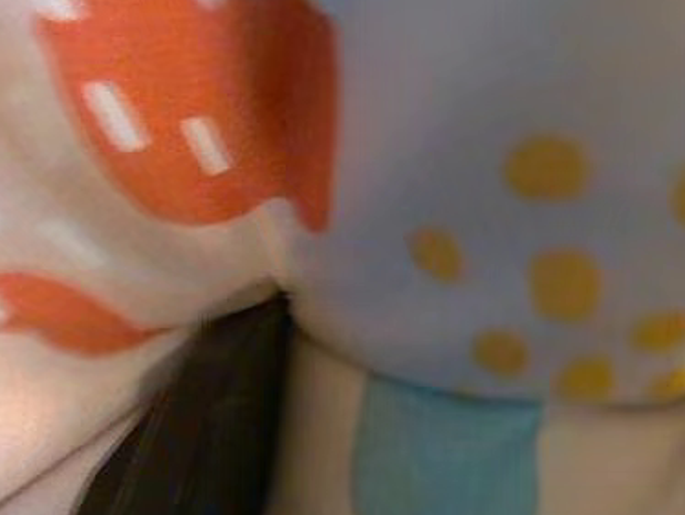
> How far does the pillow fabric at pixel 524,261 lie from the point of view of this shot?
About 7.3 cm from the camera.
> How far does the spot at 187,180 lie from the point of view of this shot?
About 7.3 cm from the camera.
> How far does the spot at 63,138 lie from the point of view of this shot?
About 7.4 cm from the camera.
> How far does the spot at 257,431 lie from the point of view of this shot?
About 8.8 cm from the camera.
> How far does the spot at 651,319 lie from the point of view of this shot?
About 7.3 cm from the camera.
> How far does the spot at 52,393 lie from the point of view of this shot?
About 9.1 cm from the camera.
